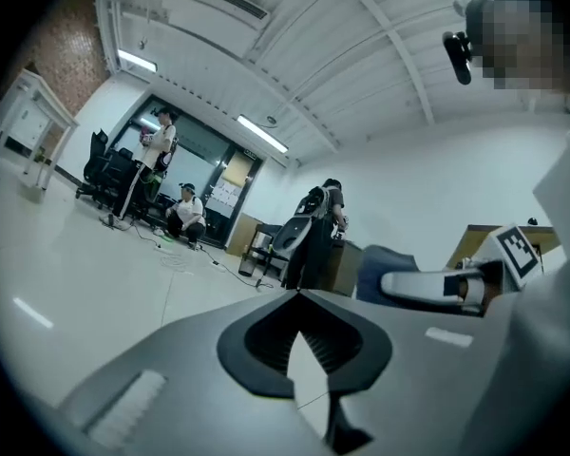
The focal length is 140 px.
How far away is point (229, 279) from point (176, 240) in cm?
134.9

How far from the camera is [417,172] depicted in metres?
1.282

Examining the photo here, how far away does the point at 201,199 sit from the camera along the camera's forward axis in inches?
116.81

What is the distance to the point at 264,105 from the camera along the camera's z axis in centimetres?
226.7

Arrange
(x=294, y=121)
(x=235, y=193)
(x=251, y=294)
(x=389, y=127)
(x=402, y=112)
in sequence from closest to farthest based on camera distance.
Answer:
1. (x=251, y=294)
2. (x=402, y=112)
3. (x=389, y=127)
4. (x=294, y=121)
5. (x=235, y=193)

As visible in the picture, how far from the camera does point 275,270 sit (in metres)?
2.698

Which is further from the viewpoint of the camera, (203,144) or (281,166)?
(281,166)

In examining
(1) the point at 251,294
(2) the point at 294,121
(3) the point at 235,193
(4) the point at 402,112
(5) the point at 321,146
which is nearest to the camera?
(1) the point at 251,294

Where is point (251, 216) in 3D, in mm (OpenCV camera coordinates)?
(-783, -273, 3281)

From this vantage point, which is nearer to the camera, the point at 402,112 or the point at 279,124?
the point at 402,112

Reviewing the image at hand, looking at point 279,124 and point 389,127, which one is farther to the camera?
point 279,124

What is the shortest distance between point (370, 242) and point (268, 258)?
57.25 inches

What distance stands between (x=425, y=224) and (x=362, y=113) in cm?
199.2

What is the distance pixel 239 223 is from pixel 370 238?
2.597 metres

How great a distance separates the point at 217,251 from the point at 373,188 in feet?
9.554

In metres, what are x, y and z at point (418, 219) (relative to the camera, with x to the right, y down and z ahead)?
(1.412, -0.073, 1.169)

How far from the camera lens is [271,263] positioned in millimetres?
2912

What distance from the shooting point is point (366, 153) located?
2028 millimetres

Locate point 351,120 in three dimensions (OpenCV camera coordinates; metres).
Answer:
(1.148, -1.886, 1.972)

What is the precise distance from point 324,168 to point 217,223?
2.693m

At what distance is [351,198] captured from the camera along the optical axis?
1978mm

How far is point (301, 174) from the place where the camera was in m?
3.367

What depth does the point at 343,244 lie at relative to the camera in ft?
4.392
